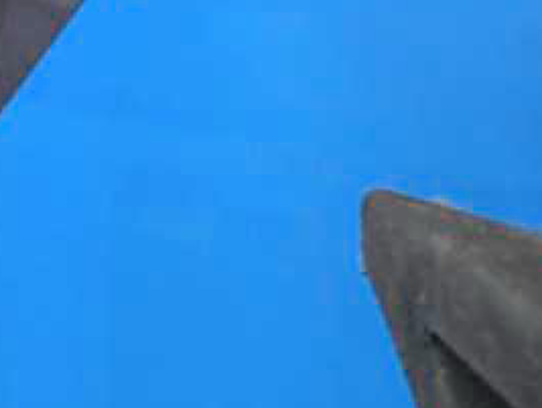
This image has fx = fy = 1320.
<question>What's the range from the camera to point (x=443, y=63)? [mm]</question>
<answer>664</answer>
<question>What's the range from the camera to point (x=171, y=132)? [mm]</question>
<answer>587</answer>
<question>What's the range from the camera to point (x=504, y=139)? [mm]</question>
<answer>631</answer>
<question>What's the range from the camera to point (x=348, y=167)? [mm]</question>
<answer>593</answer>
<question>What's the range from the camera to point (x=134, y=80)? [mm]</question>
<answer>608</answer>
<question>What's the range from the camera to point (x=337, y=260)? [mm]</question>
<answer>549</answer>
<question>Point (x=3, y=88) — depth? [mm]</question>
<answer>276</answer>
